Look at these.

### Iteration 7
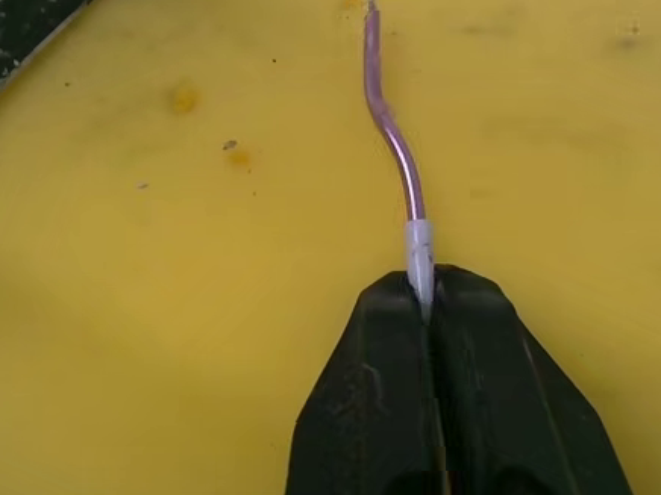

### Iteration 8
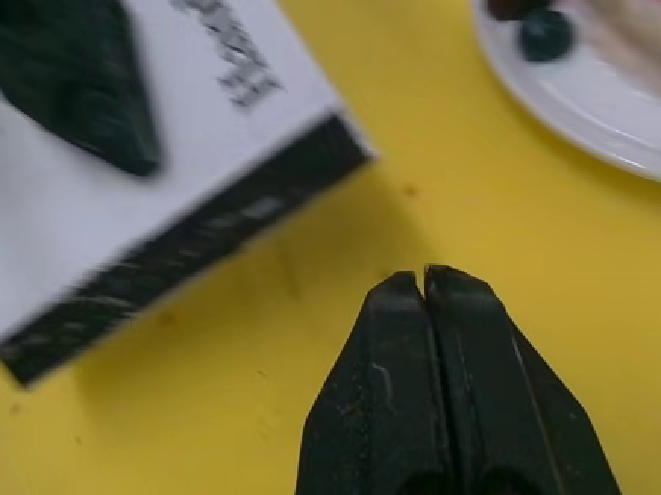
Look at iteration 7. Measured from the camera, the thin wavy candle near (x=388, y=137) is 11.6 cm away.
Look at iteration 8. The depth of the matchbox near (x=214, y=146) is 10.7 cm.

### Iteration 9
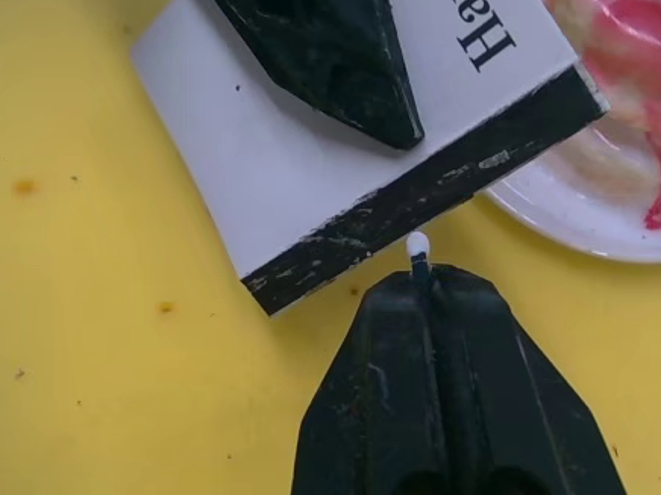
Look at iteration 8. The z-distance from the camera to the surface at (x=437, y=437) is 6.1 cm.
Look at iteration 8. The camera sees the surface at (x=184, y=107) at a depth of 10.9 cm.

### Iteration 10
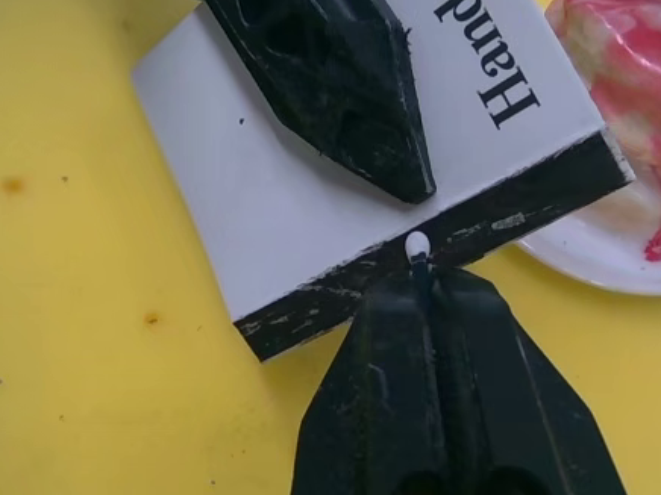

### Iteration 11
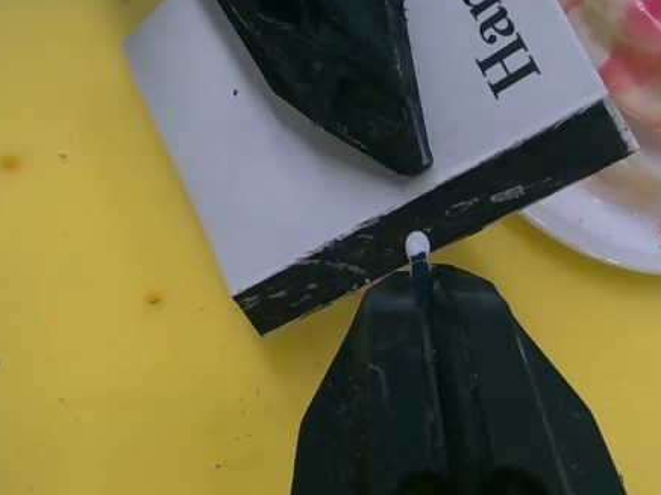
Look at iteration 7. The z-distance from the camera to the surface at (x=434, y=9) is 13.4 cm.
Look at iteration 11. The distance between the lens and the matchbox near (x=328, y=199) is 11.5 cm.
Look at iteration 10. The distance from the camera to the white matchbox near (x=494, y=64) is 9.9 cm.
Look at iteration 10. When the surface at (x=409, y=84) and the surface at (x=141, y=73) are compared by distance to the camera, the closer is the surface at (x=409, y=84).
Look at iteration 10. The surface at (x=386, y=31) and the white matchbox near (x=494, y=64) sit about 2.0 cm from each other.
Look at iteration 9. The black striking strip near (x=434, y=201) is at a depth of 11.8 cm.
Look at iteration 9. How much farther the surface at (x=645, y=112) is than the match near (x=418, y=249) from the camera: 5.0 cm.
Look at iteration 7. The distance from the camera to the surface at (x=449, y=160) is 11.6 cm.
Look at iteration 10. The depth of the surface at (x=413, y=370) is 6.8 cm.
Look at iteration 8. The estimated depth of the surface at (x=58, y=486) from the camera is 12.9 cm.
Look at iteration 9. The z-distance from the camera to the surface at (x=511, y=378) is 6.7 cm.
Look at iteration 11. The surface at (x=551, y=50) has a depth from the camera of 9.2 cm.
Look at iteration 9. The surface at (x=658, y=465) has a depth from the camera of 15.5 cm.
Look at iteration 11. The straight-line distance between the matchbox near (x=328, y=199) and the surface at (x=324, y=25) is 3.2 cm.
